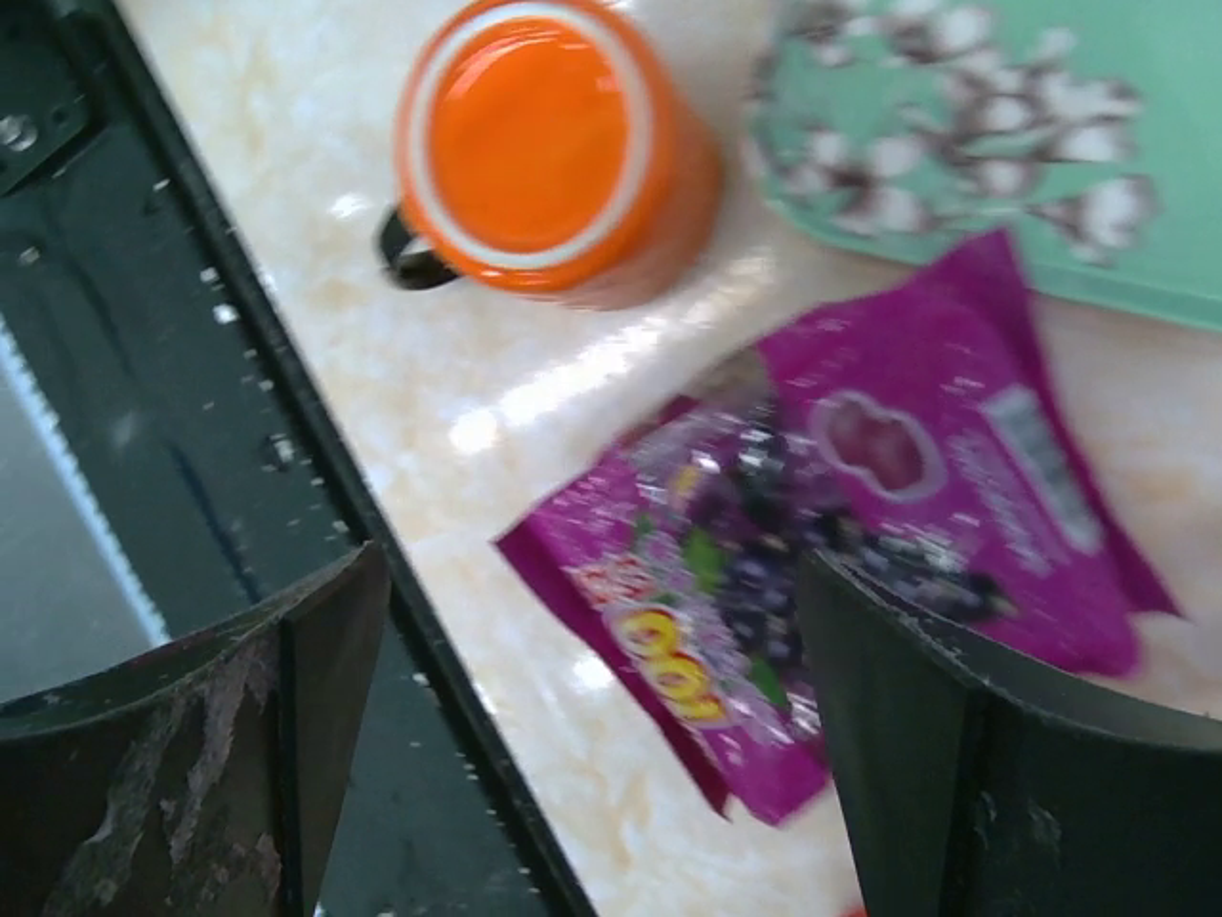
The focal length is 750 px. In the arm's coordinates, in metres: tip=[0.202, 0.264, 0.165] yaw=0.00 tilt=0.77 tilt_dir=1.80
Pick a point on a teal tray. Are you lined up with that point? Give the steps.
Teal tray: at (913, 125)
Going straight down, the gripper lands at: (653, 497)
Gap right in the picture ≈ 0.080 m
Gap up in the picture ≈ 0.123 m
Picture right, in the arm's axes = (cos(yaw), sin(yaw)) = (cos(0.00), sin(0.00)) = (1.000, 0.000)
Picture up, in the arm's axes = (-sin(yaw), cos(yaw)) = (0.000, 1.000)
Move = gap right × picture right + gap up × picture up = 0.080 × (1.000, 0.000) + 0.123 × (0.000, 1.000) = (0.080, 0.123) m
New position = tip + move = (0.202, 0.264) + (0.080, 0.123) = (0.282, 0.387) m
Length of the move = √(0.080² + 0.123²) = 0.147 m
Lined up (within 0.02 m)? 0.147 ≥ 0.02, so no
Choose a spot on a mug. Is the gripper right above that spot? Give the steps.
Mug: at (558, 167)
Going straight down, the gripper lands at: (653, 497)
Gap right in the picture ≈ -0.025 m
Gap up in the picture ≈ 0.093 m
Picture right, in the arm's axes = (cos(yaw), sin(yaw)) = (cos(0.00), sin(0.00)) = (1.000, 0.000)
Picture up, in the arm's axes = (-sin(yaw), cos(yaw)) = (0.000, 1.000)
Move = gap right × picture right + gap up × picture up = -0.025 × (1.000, 0.000) + 0.093 × (0.000, 1.000) = (-0.025, 0.093) m
New position = tip + move = (0.202, 0.264) + (-0.025, 0.093) = (0.177, 0.357) m
Length of the move = √((-0.025)² + 0.093²) = 0.096 m
Lined up (within 0.02 m)? 0.096 ≥ 0.02, so no
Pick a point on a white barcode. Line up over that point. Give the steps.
White barcode: at (1016, 411)
Going straight down, the gripper lands at: (653, 497)
Gap right in the picture ≈ 0.102 m
Gap up in the picture ≈ 0.029 m
Picture right, in the arm's axes = (cos(yaw), sin(yaw)) = (cos(0.00), sin(0.00)) = (1.000, 0.000)
Picture up, in the arm's axes = (-sin(yaw), cos(yaw)) = (0.000, 1.000)
Move = gap right × picture right + gap up × picture up = 0.102 × (1.000, 0.000) + 0.029 × (0.000, 1.000) = (0.102, 0.029) m
New position = tip + move = (0.202, 0.264) + (0.102, 0.029) = (0.304, 0.293) m
Length of the move = √(0.102² + 0.029²) = 0.106 m
Lined up to begin with (within 0.02 m)? 0.106 ≥ 0.02, so no
